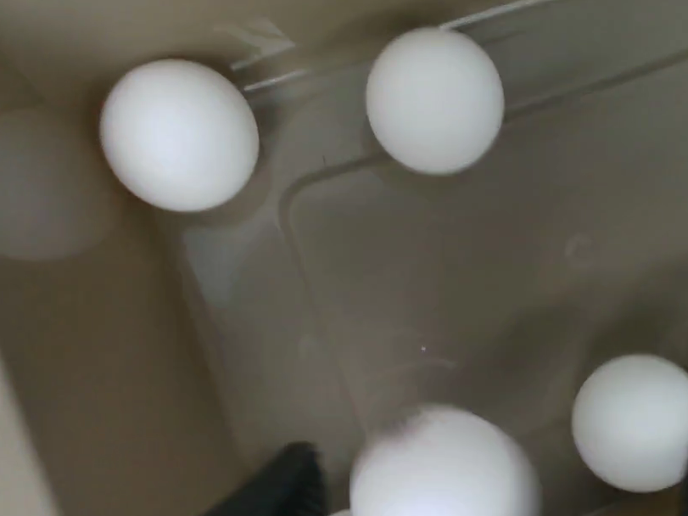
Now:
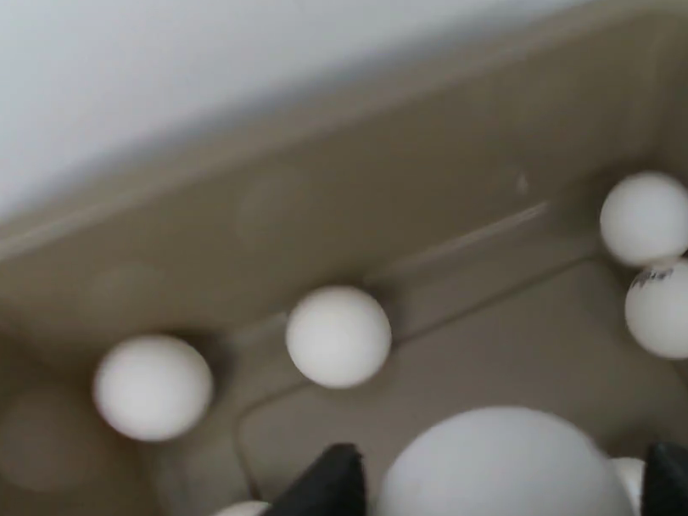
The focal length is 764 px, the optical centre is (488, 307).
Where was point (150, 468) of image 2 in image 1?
[171, 241]
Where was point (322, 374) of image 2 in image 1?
[409, 152]
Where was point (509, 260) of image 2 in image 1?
[641, 32]
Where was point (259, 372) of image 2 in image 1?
[318, 133]
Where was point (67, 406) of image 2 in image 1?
[67, 151]
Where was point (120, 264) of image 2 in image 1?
out of view
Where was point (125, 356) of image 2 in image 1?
[146, 89]
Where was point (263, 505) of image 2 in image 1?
[327, 311]
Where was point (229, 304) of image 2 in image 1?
[280, 32]
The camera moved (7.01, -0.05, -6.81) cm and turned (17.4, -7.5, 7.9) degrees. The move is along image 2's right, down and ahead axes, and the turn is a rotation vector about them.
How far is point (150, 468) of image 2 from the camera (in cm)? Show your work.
In image 1: (171, 241)
Lens distortion: small
With the camera's turn undone = (171, 241) rotated by (-17.4, 7.5, -7.9) degrees = (286, 510)
Disparity in x = 286 - 150 = 136 px
Pixels from centre = 286 - 488 = -202 px
Depth = (focal length * move right - pixels from centre * move ahead) / disparity = (764 * 7.01 - (-202) * (-6.81)) / 136 = (5355.64 - 1375.62) / 136 = 3980.02 / 136 = 29.3 cm
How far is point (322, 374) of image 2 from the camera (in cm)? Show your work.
In image 1: (409, 152)
Lens distortion: small
With the camera's turn undone = (409, 152) rotated by (-17.4, 7.5, -7.9) degrees = (506, 391)
Disparity in x = 506 - 322 = 184 px
Pixels from centre = 506 - 488 = 18 px
Depth = (focal length * move right - pixels from centre * move ahead) / disparity = (764 * 7.01 - 18 * (-6.81)) / 184 = (5355.64 - (-122.58)) / 184 = 5478.22 / 184 = 29.8 cm
